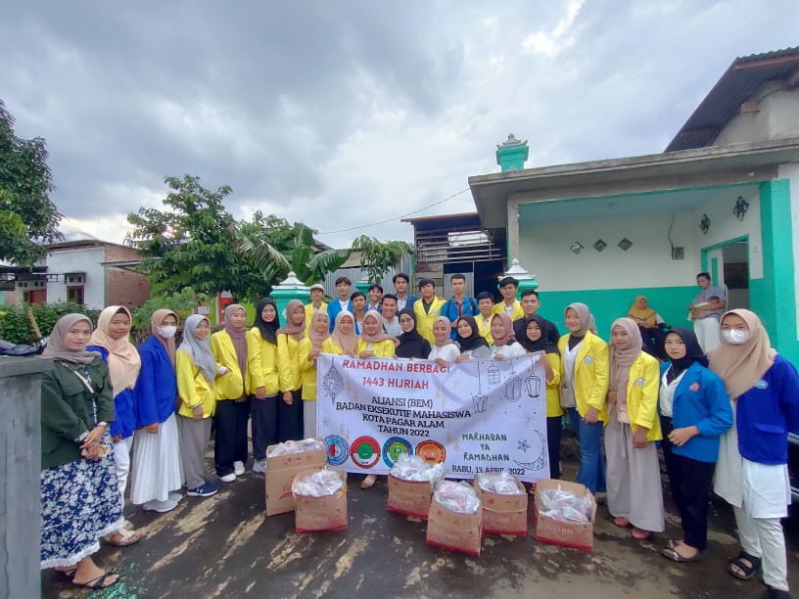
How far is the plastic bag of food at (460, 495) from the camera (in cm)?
244.3
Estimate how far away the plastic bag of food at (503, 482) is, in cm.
264.6
